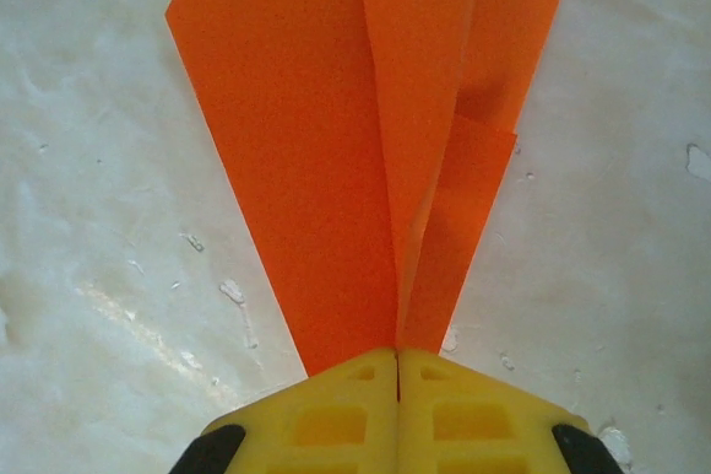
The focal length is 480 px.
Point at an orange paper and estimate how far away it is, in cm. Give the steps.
Location: (361, 32)
Opposite edges: (176, 42), (510, 152)
Apparent span = √((510 − 176)² + (152 − 42)²) = 352 px
Real span ≈ 9.5 cm
Distance = focal length × real span / apparent span = 480 × 9.5 / 352 = 13.0 cm
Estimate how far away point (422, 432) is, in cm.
6.2
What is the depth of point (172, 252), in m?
0.126
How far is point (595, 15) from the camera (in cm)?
12.9
